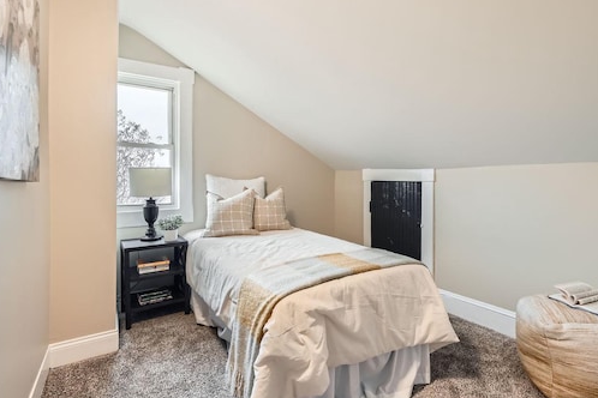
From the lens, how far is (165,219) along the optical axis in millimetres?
3003

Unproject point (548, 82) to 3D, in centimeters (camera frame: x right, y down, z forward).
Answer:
(127, -60, 156)

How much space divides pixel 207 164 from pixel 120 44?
1.27 m

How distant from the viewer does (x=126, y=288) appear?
2.55 meters

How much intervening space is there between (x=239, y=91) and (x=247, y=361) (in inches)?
99.7

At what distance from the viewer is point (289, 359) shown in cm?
136

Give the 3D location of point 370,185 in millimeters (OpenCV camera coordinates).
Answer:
(797, -159, 3559)

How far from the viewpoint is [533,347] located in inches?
66.0

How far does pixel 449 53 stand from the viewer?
169 cm

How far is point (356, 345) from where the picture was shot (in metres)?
1.57

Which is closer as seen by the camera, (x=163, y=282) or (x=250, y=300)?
(x=250, y=300)

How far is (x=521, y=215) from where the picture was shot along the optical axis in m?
2.25

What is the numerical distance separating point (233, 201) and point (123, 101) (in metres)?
1.35

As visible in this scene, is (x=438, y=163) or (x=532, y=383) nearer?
(x=532, y=383)

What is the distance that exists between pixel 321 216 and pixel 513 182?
222cm

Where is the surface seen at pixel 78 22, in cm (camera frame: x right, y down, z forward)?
(-135, -110, 207)

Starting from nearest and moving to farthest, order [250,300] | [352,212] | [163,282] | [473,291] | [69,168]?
1. [250,300]
2. [69,168]
3. [473,291]
4. [163,282]
5. [352,212]

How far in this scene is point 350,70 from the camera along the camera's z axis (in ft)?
7.14

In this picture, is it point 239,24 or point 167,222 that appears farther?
point 167,222

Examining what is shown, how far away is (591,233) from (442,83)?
1299 mm

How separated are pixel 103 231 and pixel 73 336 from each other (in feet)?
2.12

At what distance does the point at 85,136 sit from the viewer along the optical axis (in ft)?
6.94

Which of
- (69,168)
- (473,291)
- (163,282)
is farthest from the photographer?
(163,282)
